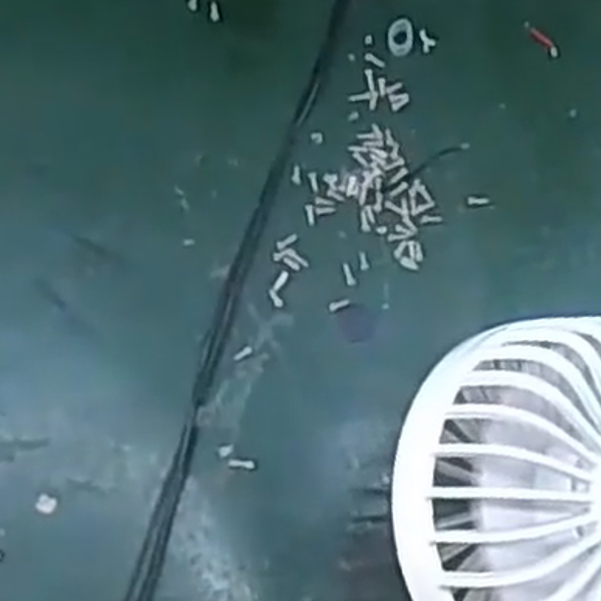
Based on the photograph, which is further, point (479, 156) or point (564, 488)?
point (479, 156)

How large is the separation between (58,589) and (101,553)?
1.4 cm

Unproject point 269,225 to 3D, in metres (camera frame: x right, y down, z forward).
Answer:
(-0.009, -0.023, 0.331)

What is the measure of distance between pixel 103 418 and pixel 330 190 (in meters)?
0.093

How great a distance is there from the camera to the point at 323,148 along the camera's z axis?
0.336 meters

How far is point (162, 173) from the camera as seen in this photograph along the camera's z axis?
1.107 feet

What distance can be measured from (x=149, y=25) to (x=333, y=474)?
15.2cm

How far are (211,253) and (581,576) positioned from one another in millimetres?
144

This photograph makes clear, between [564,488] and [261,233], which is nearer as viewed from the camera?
[564,488]

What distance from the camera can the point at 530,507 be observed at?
0.809 feet

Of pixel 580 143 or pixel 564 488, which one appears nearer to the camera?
pixel 564 488

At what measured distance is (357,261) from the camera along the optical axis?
1.074 feet

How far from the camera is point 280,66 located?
34.2cm

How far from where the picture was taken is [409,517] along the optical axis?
0.259 meters

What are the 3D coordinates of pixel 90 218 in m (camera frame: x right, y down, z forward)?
(-0.063, -0.025, 0.334)

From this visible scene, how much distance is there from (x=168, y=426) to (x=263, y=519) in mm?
37

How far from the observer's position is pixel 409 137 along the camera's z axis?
33.5 cm

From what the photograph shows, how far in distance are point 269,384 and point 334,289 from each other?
3.3 cm

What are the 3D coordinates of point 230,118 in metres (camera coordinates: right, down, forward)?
(-0.022, -0.057, 0.339)

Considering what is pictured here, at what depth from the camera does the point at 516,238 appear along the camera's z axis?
1.066 ft

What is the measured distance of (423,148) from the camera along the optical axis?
13.12 inches
